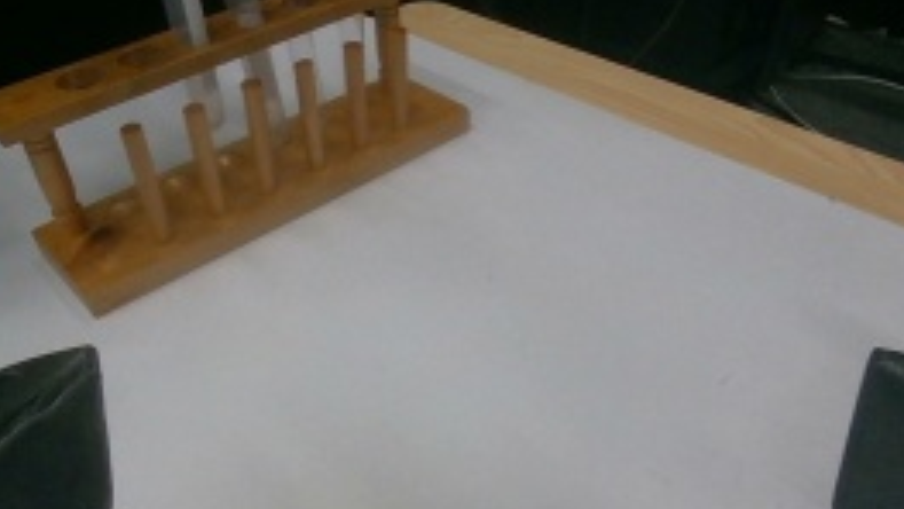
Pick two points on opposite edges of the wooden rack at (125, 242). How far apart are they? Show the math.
Real size ≈ 19.8 cm
Edges: (50, 202), (406, 72)
Size in the image = sqrt((406 - 50)^2 + (202 - 72)^2) = 379 px
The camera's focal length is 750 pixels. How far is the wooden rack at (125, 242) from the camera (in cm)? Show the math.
Depth = focal length * real size / size in the image = 750 * 19.8 / 379 = 39.2 cm
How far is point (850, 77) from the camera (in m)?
1.756
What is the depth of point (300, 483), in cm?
27.2
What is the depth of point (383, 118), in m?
0.427
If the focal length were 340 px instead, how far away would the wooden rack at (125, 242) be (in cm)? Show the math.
Depth = focal length * real size / size in the image = 340 * 19.8 / 379 = 17.8 cm
